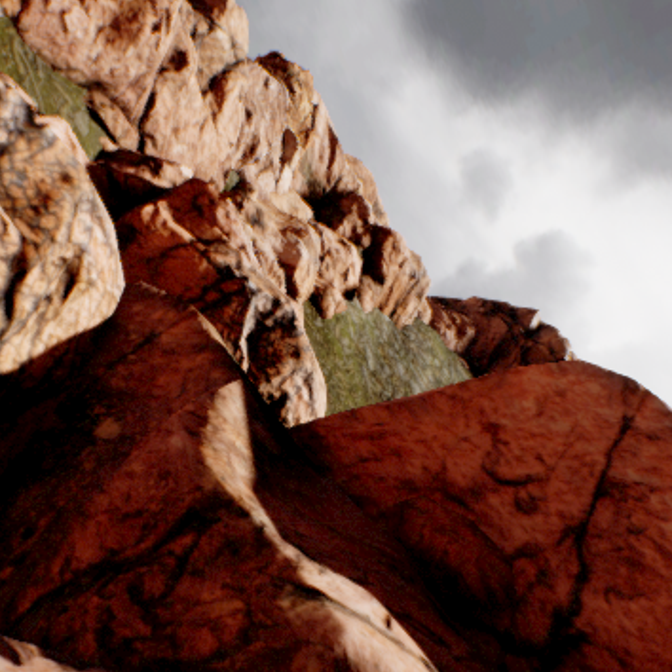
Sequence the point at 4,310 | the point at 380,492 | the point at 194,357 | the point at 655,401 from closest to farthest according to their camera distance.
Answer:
the point at 4,310 < the point at 194,357 < the point at 380,492 < the point at 655,401

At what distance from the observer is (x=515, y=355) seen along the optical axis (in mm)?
70845

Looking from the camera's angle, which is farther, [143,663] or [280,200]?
[280,200]

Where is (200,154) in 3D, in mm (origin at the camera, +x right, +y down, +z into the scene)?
(-7093, -9070, 32624)

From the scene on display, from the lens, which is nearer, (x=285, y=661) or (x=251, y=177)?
(x=285, y=661)

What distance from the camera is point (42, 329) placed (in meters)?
15.5

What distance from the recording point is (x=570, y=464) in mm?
19806

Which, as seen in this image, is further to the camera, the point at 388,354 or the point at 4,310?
the point at 388,354

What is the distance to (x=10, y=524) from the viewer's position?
13.2m

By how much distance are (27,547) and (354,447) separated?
11.3 metres

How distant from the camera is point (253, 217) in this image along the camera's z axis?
3888cm

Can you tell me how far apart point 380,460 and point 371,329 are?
31.1 m

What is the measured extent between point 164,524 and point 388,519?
9.72 meters

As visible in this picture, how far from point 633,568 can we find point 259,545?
11805 millimetres

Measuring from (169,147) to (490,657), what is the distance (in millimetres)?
26223

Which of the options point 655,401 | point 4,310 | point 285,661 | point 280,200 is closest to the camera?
point 285,661

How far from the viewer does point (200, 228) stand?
24413 millimetres

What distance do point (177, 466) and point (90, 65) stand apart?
65.7 ft

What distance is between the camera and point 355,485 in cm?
2020

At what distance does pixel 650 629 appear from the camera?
15.7 metres

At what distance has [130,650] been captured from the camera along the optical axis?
8678mm

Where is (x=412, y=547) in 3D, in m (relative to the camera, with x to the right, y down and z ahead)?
(2.40, 6.71, 18.50)

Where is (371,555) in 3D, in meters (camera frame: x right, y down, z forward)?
(0.81, 5.12, 13.57)
